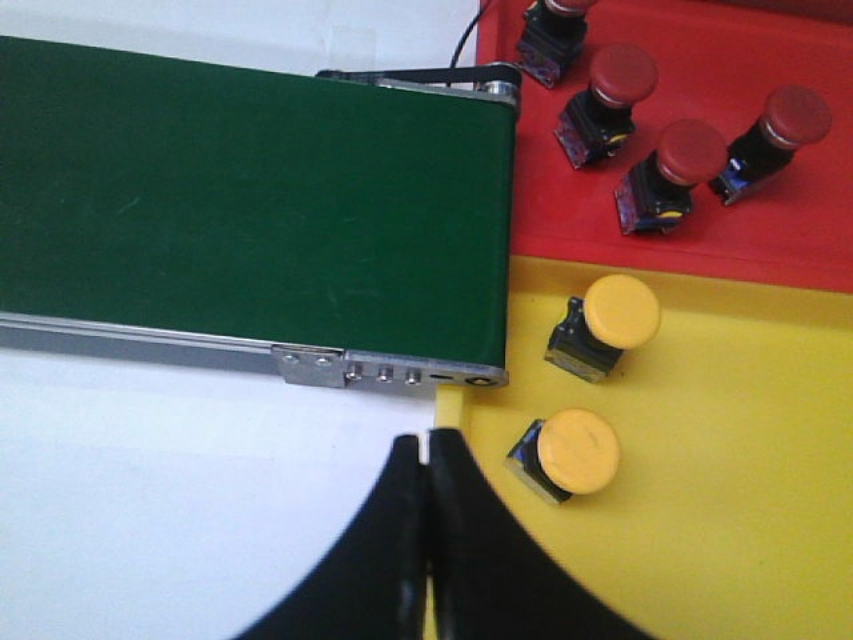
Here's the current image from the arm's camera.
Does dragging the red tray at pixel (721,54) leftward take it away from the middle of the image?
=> no
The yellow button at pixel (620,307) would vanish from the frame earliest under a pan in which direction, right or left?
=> left
